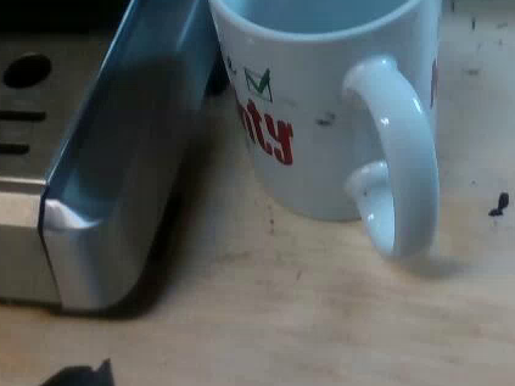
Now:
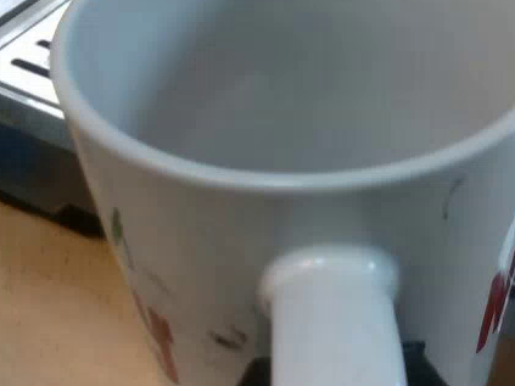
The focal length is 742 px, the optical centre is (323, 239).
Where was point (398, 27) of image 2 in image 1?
out of view
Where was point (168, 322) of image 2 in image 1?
moved
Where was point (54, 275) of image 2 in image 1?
out of view
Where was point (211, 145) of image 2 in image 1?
out of view
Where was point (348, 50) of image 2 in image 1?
out of view
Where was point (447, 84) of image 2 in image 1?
out of view
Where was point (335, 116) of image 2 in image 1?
out of view
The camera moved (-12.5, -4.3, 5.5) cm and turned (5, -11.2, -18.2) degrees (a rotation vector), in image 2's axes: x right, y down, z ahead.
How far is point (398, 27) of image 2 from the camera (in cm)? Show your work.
In image 1: out of view, so can't triangulate
Depth by eye: about 15.7 cm
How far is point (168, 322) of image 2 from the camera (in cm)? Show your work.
In image 1: it moved, so can't triangulate
Depth by eye: about 13.0 cm
